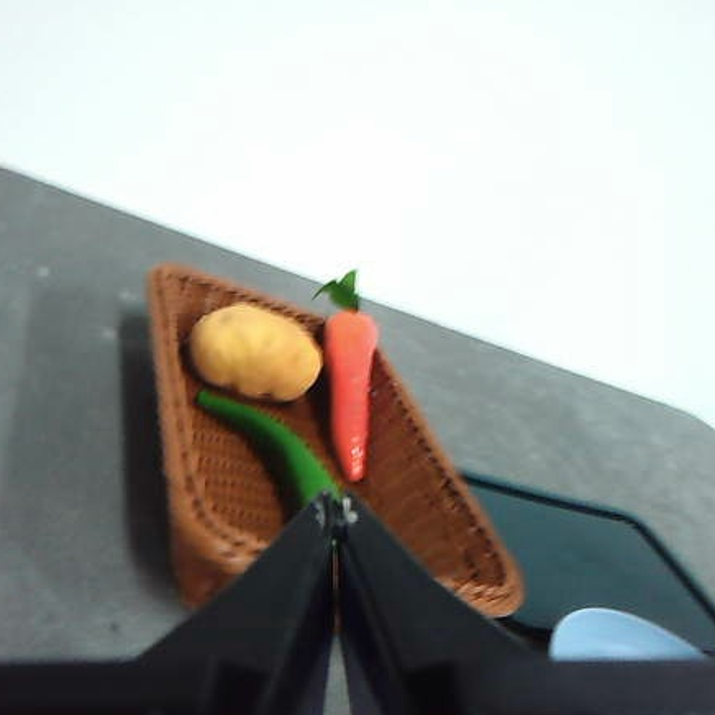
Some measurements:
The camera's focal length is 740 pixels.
[request] closer to the fingers: the potato at x=255, y=348 or the basket at x=225, y=481
[reply] The basket.
[request] Give the horizontal offset in the image from the fingertips to the pepper at x=266, y=440.
[reply] 4cm to the left.
[request] Which way is the plate at x=609, y=632 from the hand, and how far along each of the hand's axes?
[reply] 18cm to the right, 26cm down, 28cm forward.
[request] Determine the axial distance between the fingertips and the pepper at x=266, y=440.
[reply] 30cm.
